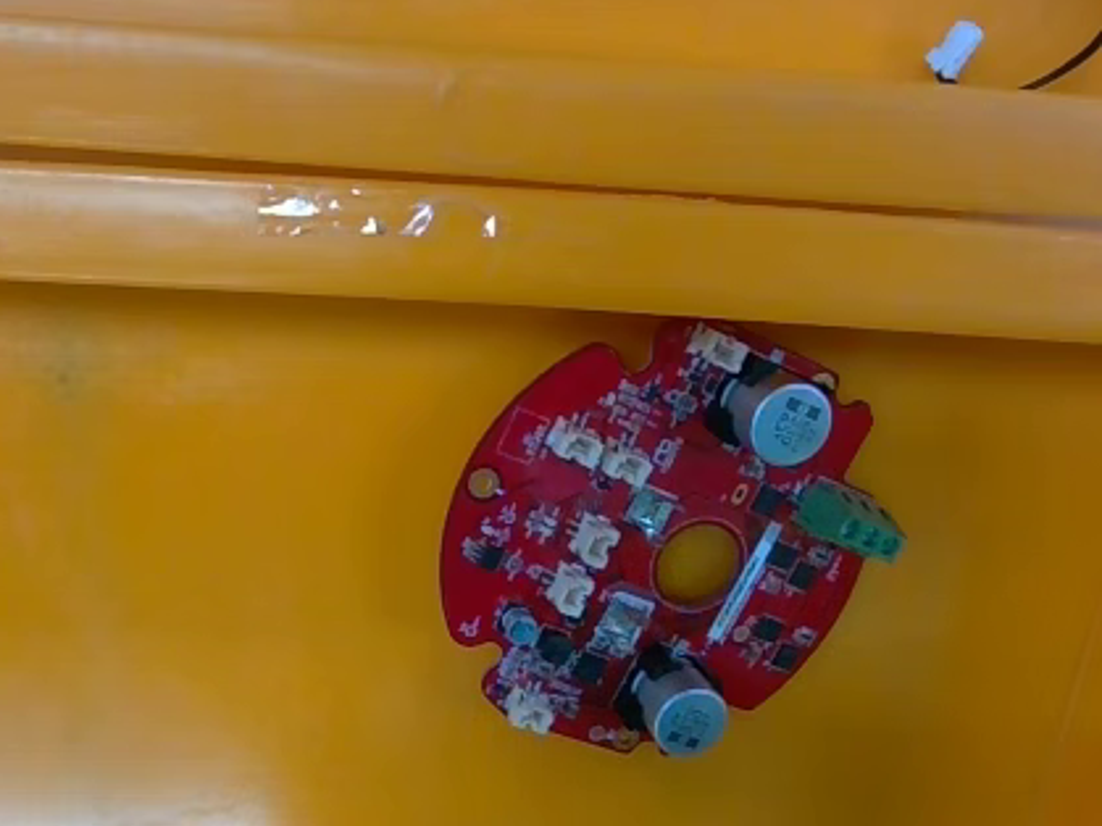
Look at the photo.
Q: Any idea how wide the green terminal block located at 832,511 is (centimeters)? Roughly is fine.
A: About 1 cm across.
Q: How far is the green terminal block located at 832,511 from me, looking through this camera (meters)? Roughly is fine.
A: Its depth is about 0.20 m.
